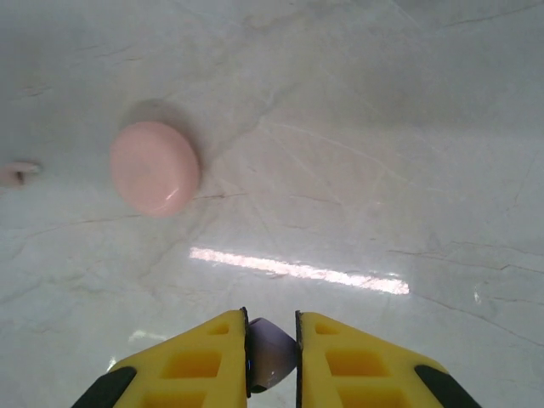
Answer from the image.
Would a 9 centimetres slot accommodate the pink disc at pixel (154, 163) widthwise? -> yes
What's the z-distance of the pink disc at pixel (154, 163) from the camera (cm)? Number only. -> 16.2
